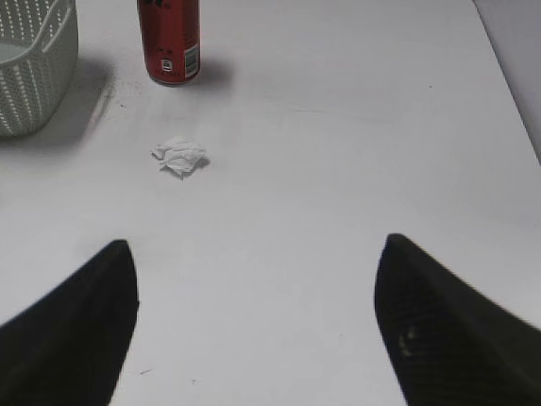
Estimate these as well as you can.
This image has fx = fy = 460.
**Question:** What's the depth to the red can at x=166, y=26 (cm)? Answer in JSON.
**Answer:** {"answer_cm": 40}

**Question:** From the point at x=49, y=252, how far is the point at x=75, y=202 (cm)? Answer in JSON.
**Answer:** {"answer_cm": 5}

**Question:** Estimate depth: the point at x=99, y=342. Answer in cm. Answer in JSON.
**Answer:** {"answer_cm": 10}

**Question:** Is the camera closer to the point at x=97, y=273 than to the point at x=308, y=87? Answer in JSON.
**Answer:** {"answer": true}

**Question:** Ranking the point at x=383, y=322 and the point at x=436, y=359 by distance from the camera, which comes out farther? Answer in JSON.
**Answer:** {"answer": "point at x=383, y=322"}

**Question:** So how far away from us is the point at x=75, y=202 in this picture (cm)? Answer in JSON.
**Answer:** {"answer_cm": 36}

